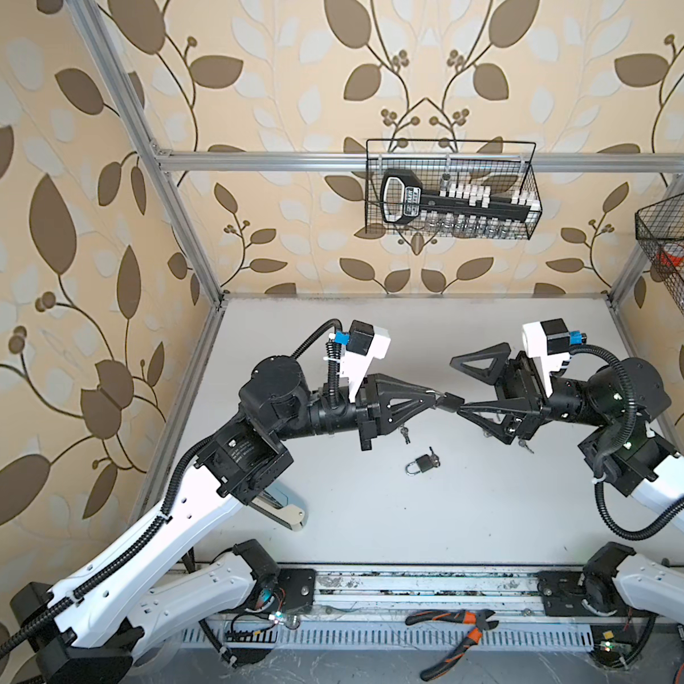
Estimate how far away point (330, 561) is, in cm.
79.5
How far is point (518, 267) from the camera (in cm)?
119.1
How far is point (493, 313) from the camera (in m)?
1.218
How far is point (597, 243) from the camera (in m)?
1.119
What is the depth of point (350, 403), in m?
0.511
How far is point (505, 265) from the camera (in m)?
1.185
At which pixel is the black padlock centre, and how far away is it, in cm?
(427, 461), 90.6 cm
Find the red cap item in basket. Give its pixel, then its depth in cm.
(671, 252), 87.8 cm
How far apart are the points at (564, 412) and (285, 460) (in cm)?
34.4
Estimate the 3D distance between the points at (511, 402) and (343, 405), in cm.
19.7
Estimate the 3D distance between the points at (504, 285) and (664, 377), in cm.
47.3
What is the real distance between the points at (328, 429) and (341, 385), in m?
0.056
